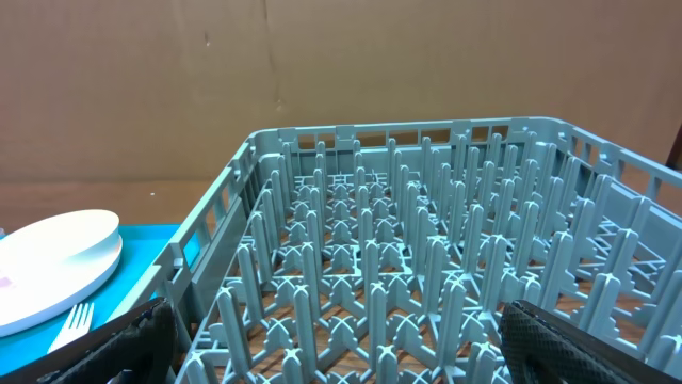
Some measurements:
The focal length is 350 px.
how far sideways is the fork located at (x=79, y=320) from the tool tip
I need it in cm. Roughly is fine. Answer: Left 25 cm.
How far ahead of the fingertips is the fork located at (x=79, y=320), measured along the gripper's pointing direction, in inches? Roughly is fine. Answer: 7 in.
